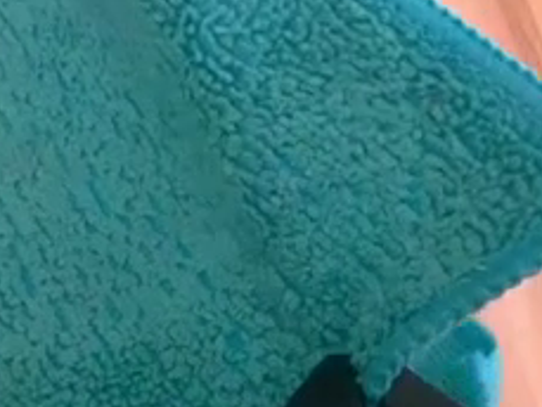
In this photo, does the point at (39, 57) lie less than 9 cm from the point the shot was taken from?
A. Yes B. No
B. No
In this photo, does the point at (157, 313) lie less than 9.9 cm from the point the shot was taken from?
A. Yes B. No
B. No
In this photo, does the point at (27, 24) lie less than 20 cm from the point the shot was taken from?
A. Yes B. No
A. Yes
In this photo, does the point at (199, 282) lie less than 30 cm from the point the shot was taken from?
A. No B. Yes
B. Yes
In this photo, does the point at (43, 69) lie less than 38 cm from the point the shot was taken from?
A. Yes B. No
A. Yes
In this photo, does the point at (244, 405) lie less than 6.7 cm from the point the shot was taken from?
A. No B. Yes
A. No
